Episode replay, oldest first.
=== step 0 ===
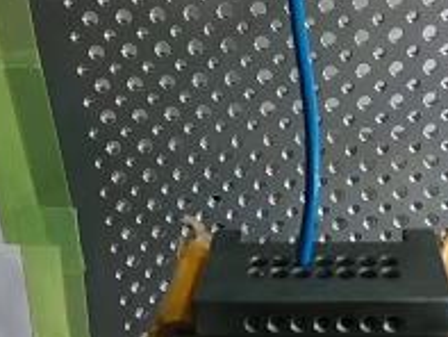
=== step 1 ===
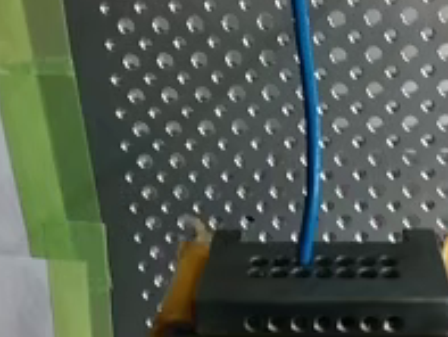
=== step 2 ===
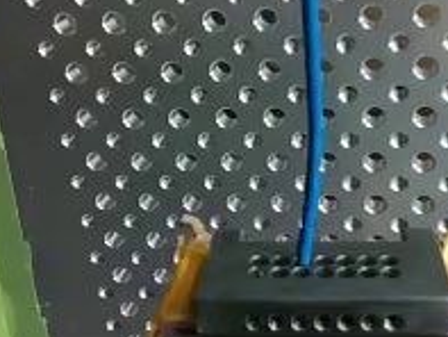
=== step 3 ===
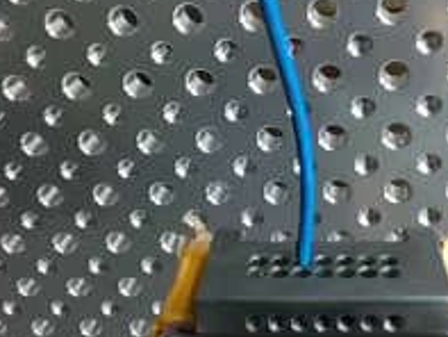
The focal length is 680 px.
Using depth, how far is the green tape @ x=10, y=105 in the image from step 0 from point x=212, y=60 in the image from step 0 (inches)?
5.1 inches

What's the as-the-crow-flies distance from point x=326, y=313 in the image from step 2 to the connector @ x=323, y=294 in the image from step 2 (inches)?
0.1 inches

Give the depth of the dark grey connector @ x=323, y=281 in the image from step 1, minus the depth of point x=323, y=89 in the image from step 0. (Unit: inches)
-11.9 inches

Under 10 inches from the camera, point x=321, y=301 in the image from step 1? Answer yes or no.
Yes

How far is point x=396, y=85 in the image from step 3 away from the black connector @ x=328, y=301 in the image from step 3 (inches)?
4.7 inches

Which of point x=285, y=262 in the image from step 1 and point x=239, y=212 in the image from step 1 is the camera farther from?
Point x=239, y=212 in the image from step 1

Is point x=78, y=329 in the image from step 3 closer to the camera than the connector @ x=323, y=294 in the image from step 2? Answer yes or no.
No

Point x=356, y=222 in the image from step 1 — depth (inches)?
16.1 inches

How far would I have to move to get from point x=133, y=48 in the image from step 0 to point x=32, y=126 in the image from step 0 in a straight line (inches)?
3.2 inches

